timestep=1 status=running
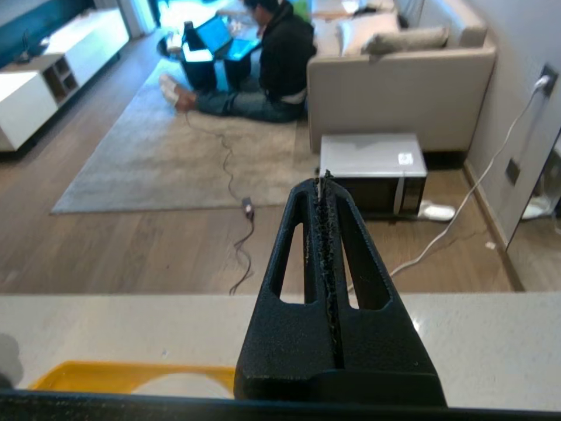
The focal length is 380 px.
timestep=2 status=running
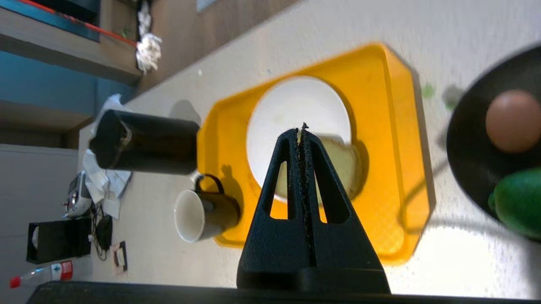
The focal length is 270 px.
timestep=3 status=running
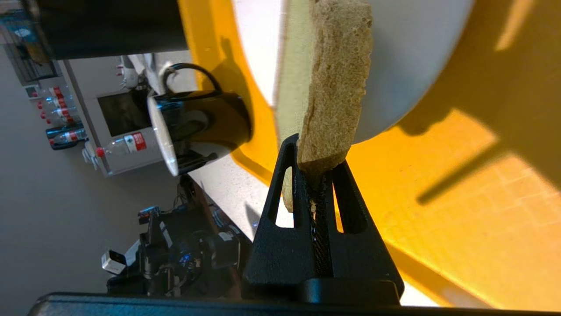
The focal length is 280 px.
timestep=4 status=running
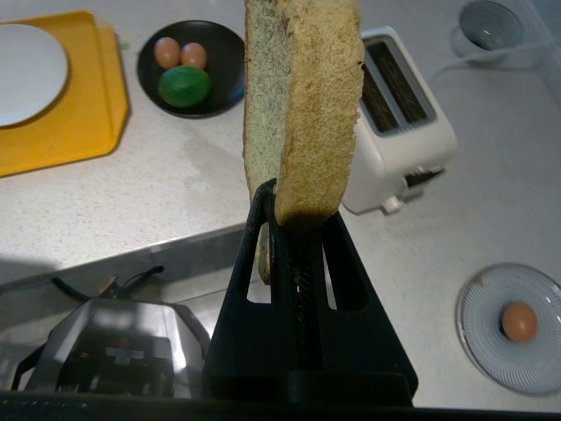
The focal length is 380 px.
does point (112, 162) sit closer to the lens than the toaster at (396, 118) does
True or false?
false
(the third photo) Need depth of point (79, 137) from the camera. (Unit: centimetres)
roughly 191 cm
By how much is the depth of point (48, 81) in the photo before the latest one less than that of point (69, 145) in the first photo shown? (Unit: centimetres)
85 cm
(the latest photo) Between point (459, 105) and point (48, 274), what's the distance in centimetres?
roughly 76 cm
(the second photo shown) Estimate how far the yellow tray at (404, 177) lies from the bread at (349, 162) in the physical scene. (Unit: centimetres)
roughly 7 cm
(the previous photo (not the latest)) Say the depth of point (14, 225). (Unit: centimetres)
roughly 177 cm
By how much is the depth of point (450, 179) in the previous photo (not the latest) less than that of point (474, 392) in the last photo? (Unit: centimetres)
41 cm
